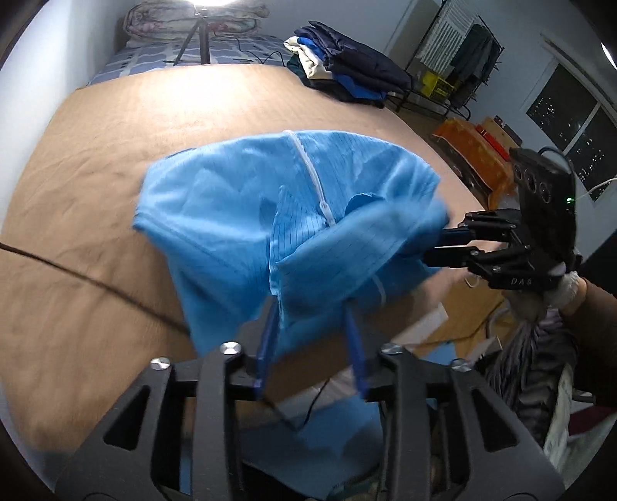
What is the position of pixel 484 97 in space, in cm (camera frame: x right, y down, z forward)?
(232.2, -193.8, 203.5)

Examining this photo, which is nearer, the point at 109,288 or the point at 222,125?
the point at 109,288

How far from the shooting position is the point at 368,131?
507 millimetres

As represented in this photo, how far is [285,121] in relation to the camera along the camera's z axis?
41.6cm

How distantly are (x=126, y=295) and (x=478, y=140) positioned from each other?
2.065 m

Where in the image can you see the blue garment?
(231, 216)

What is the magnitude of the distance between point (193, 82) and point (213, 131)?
248 mm

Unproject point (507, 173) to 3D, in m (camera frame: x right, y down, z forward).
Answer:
(1.421, -0.507, 1.207)

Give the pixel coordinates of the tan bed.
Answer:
(116, 127)

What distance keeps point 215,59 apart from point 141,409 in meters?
0.945

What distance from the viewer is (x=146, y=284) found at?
0.181 m

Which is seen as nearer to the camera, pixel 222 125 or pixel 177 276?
pixel 177 276

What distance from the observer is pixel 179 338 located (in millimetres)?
170

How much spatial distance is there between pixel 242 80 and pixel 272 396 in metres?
0.651

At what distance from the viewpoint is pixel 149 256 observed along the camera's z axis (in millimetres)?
196

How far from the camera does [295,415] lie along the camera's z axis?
187 millimetres

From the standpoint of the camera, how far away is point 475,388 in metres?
0.055

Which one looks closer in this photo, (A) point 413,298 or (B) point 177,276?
(B) point 177,276

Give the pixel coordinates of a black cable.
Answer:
[114,290]

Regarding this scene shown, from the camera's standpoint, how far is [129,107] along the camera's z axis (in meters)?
0.313
